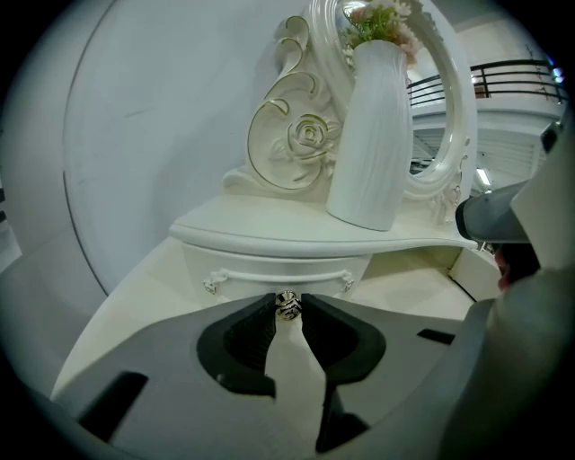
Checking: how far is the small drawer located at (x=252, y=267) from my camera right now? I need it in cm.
Approximately 10.0 centimeters
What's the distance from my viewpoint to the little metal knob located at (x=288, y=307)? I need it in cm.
Approximately 9.8 centimeters
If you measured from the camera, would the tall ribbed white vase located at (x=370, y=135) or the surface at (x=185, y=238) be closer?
The surface at (x=185, y=238)
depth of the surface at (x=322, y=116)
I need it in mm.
Approximately 164 millimeters
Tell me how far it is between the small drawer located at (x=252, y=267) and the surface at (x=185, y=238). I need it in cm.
Approximately 5.5 centimeters
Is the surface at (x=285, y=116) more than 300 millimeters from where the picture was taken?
No
